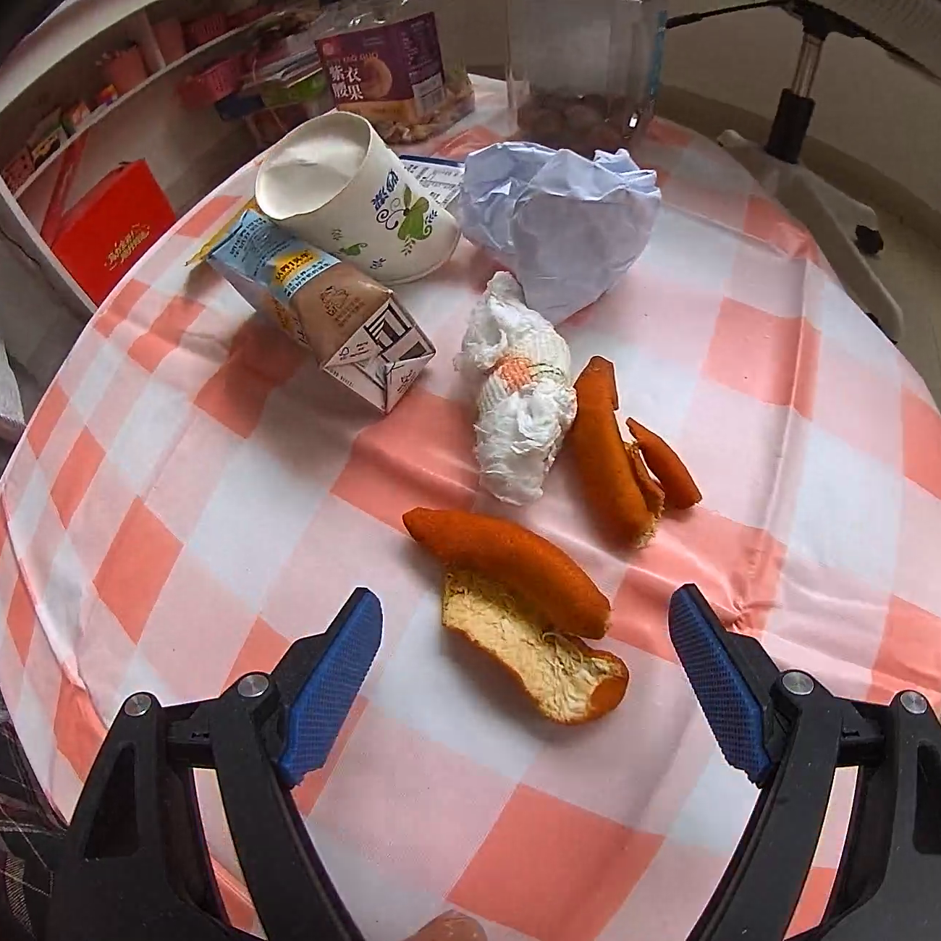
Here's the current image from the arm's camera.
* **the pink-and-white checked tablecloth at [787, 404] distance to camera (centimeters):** 16.3
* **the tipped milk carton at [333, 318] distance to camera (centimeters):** 12.6
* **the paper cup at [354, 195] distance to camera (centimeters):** 12.7
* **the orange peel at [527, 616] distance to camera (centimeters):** 13.6
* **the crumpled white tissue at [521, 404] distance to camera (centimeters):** 13.6
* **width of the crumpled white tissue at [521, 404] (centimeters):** 3.2
